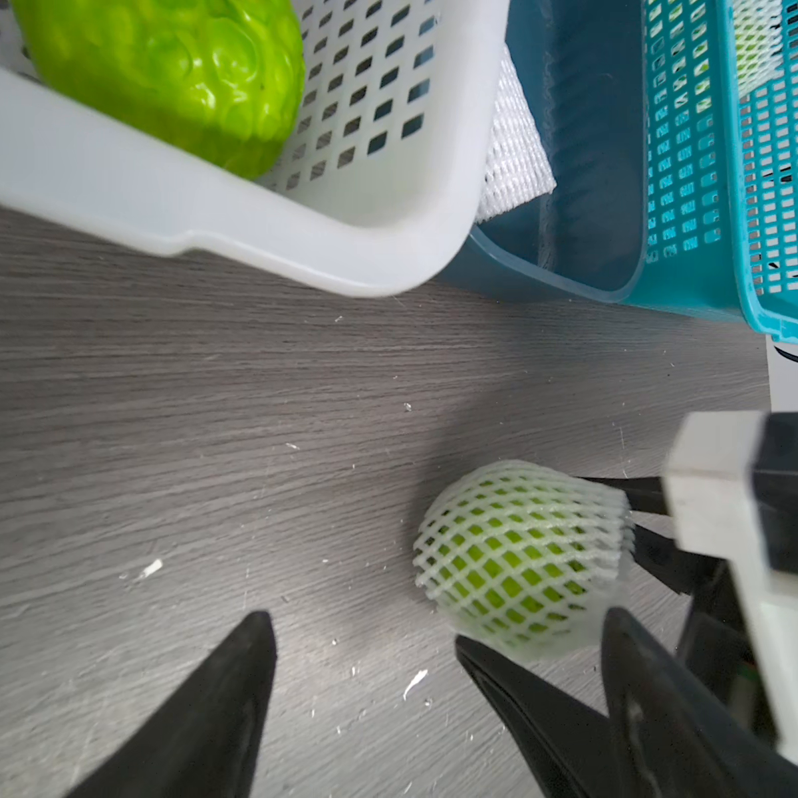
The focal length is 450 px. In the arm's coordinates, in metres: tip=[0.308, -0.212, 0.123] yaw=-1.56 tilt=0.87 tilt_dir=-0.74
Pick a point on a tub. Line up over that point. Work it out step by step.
Tub: pixel (539, 276)
Where the gripper would land: (260, 548)
Error right in the image ≈ 0.091 m
Error up in the image ≈ 0.105 m
Image right, in the arm's axes = (cos(yaw), sin(yaw)) = (cos(-1.56), sin(-1.56)) = (0.011, -1.000)
Image up, in the arm's axes = (-sin(yaw), cos(yaw)) = (1.000, 0.011)
Move = error right × image right + error up × image up = 0.091 × (0.011, -1.000) + 0.105 × (1.000, 0.011) = (0.106, -0.090) m
Goal = tip + move = (0.308, -0.212) + (0.106, -0.090) = (0.414, -0.302) m
Length of the move = √(0.106² + (-0.090)²) = 0.139 m
Already lined up (within 0.02 m)? 0.139 ≥ 0.02, so no
